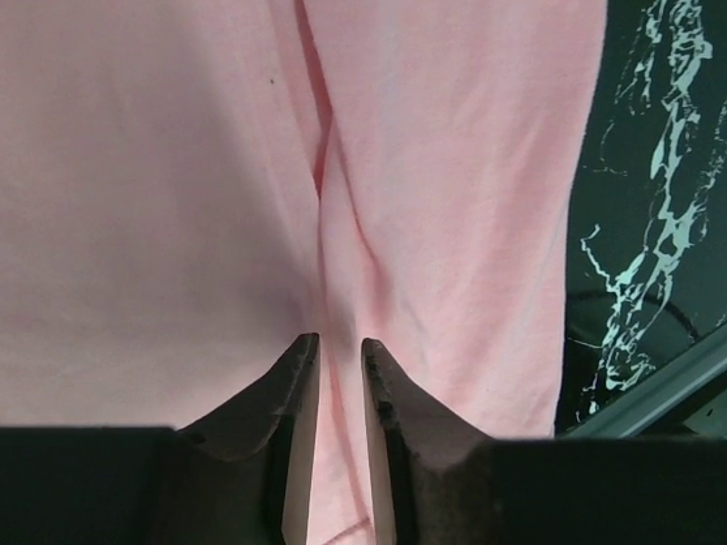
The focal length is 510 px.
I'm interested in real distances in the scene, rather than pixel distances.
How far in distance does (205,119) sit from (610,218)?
0.565 feet

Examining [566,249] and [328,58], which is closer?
[328,58]

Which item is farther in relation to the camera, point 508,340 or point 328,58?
point 508,340

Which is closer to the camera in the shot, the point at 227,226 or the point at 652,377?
the point at 227,226

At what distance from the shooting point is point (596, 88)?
7.08 inches

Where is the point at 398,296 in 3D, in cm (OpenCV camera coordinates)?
(1.1, 0.8, 16.5)

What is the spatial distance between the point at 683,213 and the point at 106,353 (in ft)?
0.82

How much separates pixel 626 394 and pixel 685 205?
0.12 meters

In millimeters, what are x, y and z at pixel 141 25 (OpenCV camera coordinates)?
(-45, -50, 101)

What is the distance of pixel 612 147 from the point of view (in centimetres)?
19.8

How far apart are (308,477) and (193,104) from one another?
0.304 feet

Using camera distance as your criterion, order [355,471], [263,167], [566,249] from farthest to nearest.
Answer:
[566,249], [355,471], [263,167]

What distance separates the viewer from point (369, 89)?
0.428ft

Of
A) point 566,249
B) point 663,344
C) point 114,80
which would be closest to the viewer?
point 114,80

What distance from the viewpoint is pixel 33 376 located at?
4.75 inches

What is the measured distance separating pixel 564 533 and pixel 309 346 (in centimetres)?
10.6

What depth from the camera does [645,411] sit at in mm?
320

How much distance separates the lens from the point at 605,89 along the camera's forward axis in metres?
0.18

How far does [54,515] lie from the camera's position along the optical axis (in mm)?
29

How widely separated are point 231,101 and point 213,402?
0.09 m

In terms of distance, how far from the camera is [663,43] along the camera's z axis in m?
0.19

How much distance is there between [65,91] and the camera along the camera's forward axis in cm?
10.0

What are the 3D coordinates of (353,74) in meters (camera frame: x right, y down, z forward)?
(-0.003, -0.049, 0.127)
